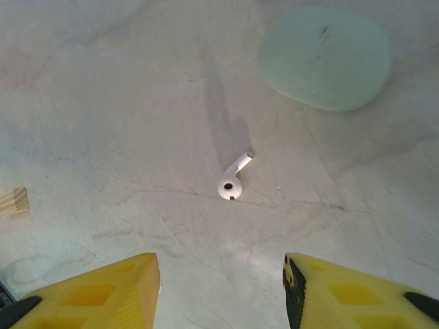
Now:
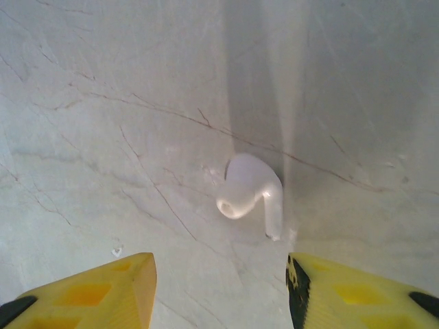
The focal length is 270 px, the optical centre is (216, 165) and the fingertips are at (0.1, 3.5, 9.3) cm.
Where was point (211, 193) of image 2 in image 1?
[204, 231]
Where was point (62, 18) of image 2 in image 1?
[121, 156]
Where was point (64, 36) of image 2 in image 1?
[122, 164]
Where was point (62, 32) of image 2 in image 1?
[121, 162]
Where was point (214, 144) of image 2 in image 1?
[200, 203]
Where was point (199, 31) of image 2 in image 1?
[184, 150]
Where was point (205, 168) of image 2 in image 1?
[198, 217]
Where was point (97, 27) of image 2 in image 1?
[138, 157]
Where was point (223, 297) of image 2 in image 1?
[224, 301]
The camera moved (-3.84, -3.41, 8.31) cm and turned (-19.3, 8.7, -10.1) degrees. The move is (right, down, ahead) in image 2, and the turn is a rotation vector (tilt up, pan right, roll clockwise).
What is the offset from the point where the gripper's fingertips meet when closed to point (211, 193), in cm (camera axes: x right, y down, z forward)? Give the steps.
Match in image 1: (204, 231)
Lens distortion: small
Corrected for the turn = (204, 231) rotated by (19.3, -8.7, 10.1) degrees = (159, 133)
Disparity in y = 133 − 193 = -60 px
Pixels from centre = 133 − 165 = -32 px
Depth = (focal length × move down − pixels from centre × move ahead) / disparity = (270 × (-3.41) − (-32) × 8.31) / (-60) = (-920.7 − (-265.92)) / (-60) = -654.78 / (-60) = 10.9 cm
Right of the camera = (x − centre x) × depth / focal length = (211 − 216) × 10.9 / 270 = -0.2 cm
Down from the camera = (y − centre y) × depth / focal length = (193 − 165) × 10.9 / 270 = 1.1 cm
Offset = (right, down, depth) − fingertips = (-0.2, 1.1, 10.9) − (0.1, 3.5, 9.3) = (-0.3, -2.4, 1.6) cm
If I closed now, would that point be between the fingertips? no
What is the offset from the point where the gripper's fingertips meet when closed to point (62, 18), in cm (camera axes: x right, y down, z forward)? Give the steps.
Match in image 1: (121, 156)
Lens distortion: small, but the parallax is too slight for a reliable depth
Depth by eye ≈ 11.9 cm
Right of the camera = (x − centre x) × depth / focal length = (62 − 216) × 11.9 / 270 = -6.8 cm
Down from the camera = (y − centre y) × depth / focal length = (18 − 165) × 11.9 / 270 = -6.5 cm
Offset = (right, down, depth) − fingertips = (-6.8, -6.5, 11.9) − (0.1, 3.5, 9.3) = (-6.9, -10.0, 2.6) cm
If I closed now, would that point be between the fingertips? no
